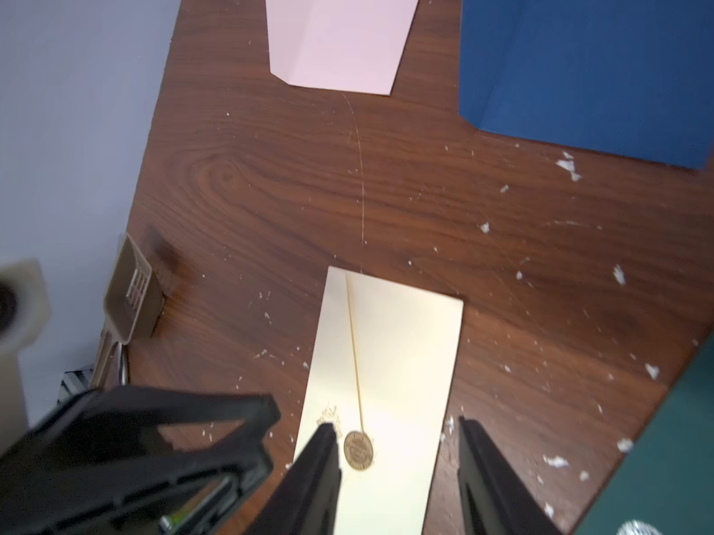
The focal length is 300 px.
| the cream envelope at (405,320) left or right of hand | right |
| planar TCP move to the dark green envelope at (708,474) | 14.7 centimetres right, 5.3 centimetres down |
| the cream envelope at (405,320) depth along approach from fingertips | 11.6 centimetres |
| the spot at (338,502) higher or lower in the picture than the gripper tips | lower |
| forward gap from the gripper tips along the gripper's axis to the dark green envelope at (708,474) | 2.0 centimetres |
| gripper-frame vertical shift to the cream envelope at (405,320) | 4.2 centimetres down |
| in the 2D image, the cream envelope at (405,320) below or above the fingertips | above |
